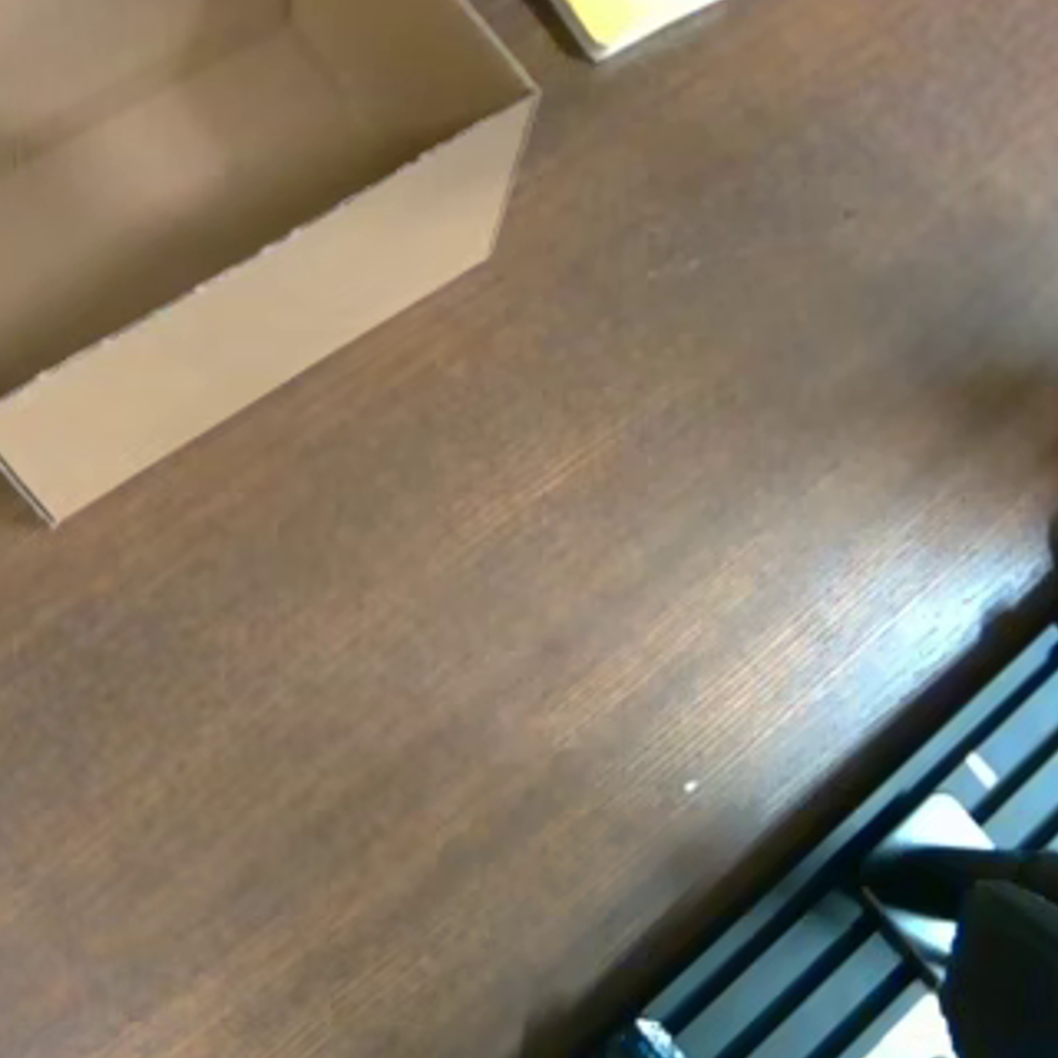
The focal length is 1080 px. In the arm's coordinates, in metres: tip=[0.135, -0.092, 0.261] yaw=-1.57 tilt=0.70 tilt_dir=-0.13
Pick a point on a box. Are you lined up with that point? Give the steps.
Box: pixel (153, 163)
Spot straight below the gripper: (345, 852)
Gap right in the picture ≈ -0.081 m
Gap up in the picture ≈ 0.255 m
Picture right, in the arm's axes = (cos(yaw), sin(yaw)) = (cos(-1.57), sin(-1.57)) = (0.001, -1.000)
Picture up, in the arm's axes = (-sin(yaw), cos(yaw)) = (1.000, 0.001)
Move = gap right · picture right + gap up · picture up = -0.081 · (0.001, -1.000) + 0.255 · (1.000, 0.001) = (0.255, 0.081) m
Goal = tip + move = (0.135, -0.092) + (0.255, 0.081) = (0.390, -0.011) m
Length of the move = √(0.255² + 0.081²) = 0.268 m
Lined up (within 0.02 m)? 0.268 ≥ 0.02, so no
